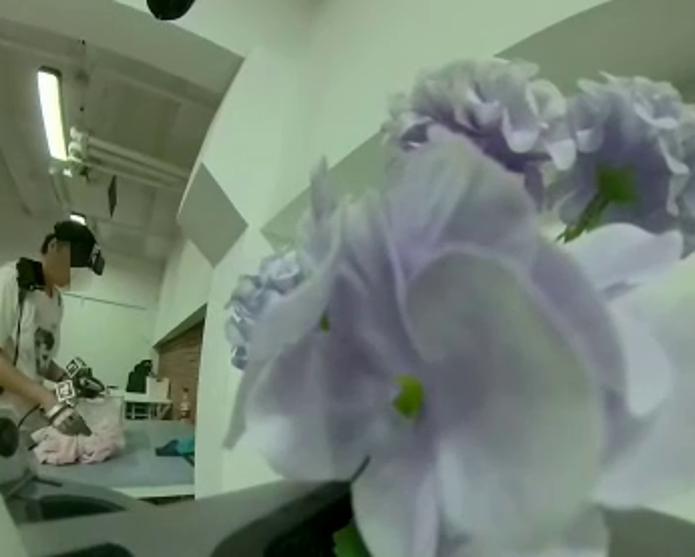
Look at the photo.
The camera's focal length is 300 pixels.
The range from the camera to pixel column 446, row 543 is 5 centimetres.
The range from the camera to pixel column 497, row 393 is 6 centimetres.
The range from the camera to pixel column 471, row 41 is 26 centimetres.
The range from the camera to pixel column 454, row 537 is 5 centimetres.
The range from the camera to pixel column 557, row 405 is 5 centimetres.
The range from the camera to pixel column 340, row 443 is 8 centimetres.
